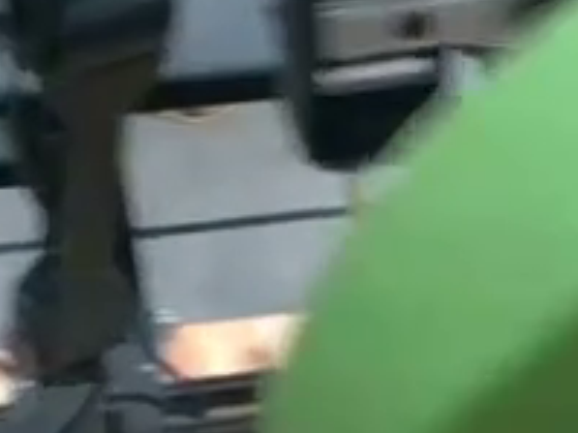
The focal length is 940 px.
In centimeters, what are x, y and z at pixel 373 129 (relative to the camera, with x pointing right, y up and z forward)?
(1.6, 1.6, 17.8)

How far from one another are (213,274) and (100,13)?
2.240m

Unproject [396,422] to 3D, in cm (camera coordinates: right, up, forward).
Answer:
(0.8, -1.5, 7.0)

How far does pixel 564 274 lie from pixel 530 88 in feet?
0.054

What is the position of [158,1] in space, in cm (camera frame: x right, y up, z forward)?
(-6.6, 10.8, 47.9)

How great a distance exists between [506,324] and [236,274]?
262.3cm

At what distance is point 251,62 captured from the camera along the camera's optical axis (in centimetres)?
116.2

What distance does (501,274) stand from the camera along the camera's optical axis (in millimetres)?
67

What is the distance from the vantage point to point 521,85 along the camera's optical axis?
7.3 cm

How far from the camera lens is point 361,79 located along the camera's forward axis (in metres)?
0.170

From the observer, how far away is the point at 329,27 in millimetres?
159

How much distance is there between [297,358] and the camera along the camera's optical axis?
8.5 centimetres

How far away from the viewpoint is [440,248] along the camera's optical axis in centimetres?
7.3

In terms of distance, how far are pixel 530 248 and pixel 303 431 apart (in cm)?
2.8

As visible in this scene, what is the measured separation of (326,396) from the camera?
0.259ft

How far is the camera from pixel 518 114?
0.236ft
